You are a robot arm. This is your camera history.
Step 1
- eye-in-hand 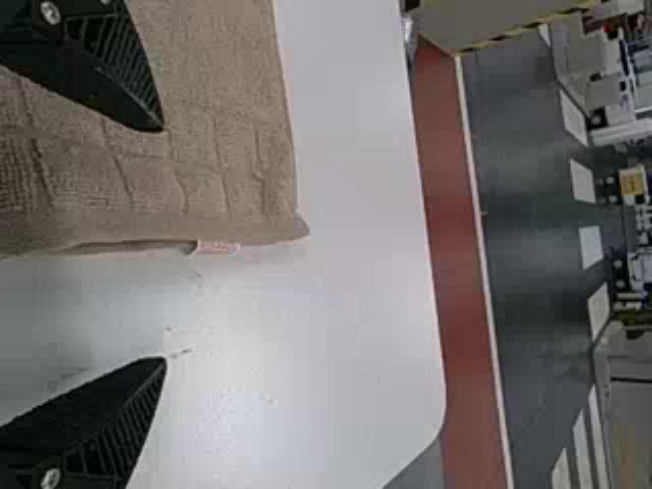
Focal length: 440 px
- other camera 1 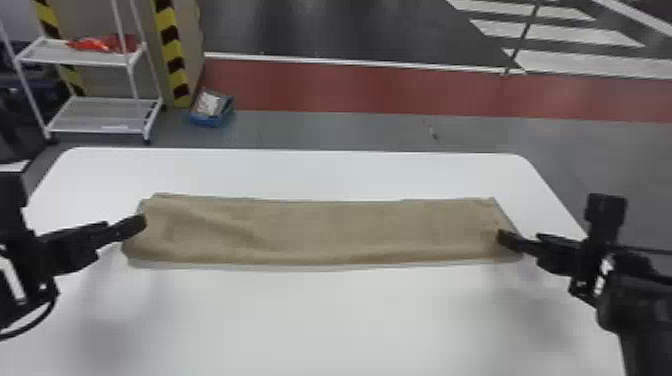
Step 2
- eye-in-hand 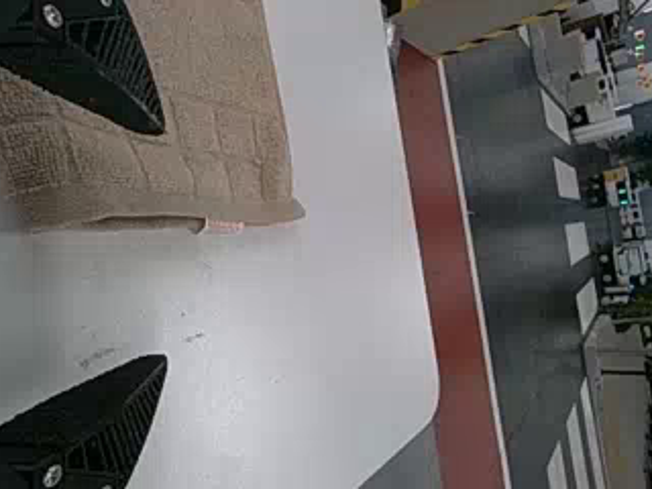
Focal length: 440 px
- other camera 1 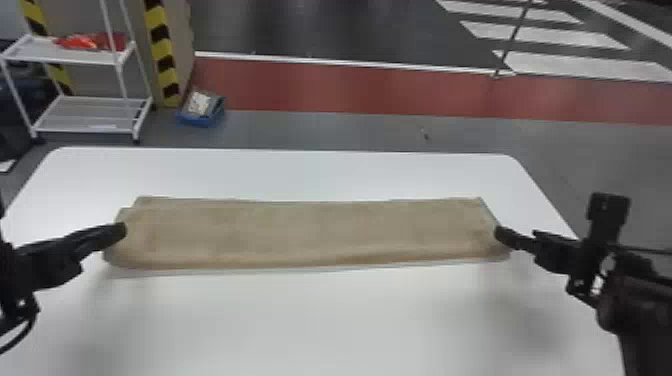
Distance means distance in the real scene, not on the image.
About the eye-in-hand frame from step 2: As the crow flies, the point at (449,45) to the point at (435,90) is 30 cm.
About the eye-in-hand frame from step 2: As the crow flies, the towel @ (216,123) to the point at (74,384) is 16 cm.
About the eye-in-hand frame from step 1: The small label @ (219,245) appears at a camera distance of 24 cm.
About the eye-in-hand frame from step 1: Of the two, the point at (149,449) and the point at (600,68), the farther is the point at (600,68).
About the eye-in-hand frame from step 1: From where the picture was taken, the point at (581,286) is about 542 cm away.
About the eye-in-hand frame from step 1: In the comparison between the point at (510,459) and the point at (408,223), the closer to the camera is the point at (408,223).
